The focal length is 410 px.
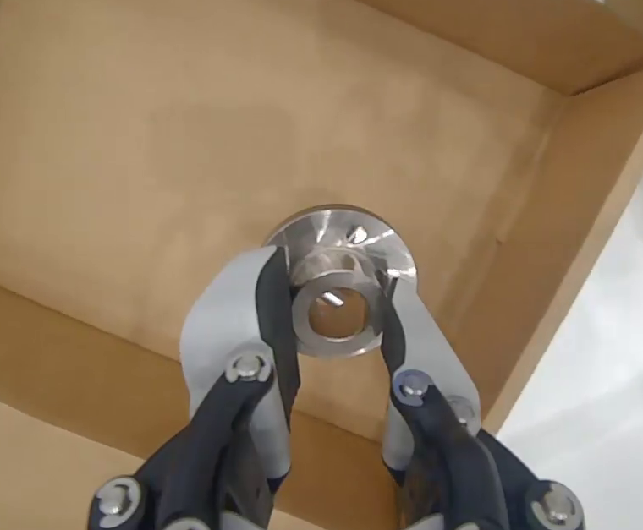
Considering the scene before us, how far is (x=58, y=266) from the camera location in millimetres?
218

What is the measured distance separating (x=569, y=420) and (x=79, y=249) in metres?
0.286

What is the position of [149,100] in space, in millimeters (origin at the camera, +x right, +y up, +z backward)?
(-86, 82, -201)

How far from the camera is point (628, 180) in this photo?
145 mm

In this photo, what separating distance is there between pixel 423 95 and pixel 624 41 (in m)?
0.080

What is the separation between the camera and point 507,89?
0.197 metres

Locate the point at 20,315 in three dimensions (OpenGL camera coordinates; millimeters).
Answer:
(-166, -28, -212)

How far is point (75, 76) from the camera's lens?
0.658ft

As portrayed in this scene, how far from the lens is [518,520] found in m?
0.069

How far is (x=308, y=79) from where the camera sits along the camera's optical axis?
197 millimetres

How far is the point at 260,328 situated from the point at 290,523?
4.31 inches

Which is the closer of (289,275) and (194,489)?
(194,489)

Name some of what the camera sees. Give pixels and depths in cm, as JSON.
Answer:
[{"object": "flanged hub", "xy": [338, 234], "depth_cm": 14.1}]

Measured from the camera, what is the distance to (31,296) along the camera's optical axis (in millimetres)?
223

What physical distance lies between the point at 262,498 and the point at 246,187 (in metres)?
0.152

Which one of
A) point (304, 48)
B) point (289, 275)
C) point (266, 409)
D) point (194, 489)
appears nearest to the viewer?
point (194, 489)

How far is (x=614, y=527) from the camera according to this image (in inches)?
9.04
